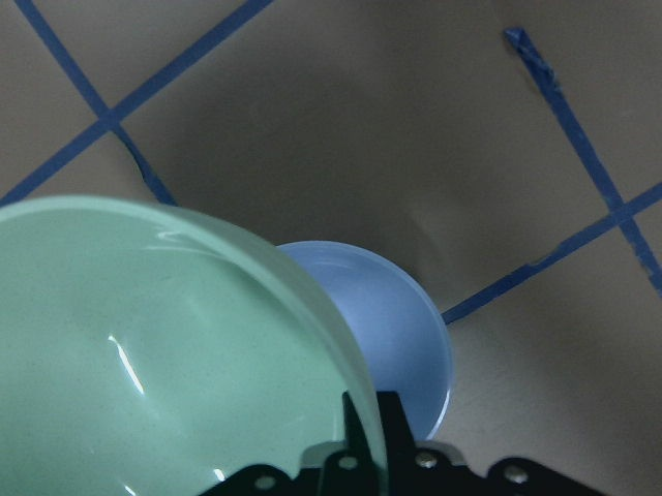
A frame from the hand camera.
Query: how far away is the point at (220, 213) from the camera in this shot
Measure in mm. Roughly is fine.
Result: 317 mm
Query: Quick one: depth of the blue bowl in mm? Roughly is fine.
Result: 303 mm
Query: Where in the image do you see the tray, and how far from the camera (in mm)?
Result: no tray visible
Query: Give a pixel on the green bowl, and its distance along the optical axis in mm.
Result: (155, 351), 198 mm
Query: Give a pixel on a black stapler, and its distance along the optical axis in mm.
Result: can't see any black stapler
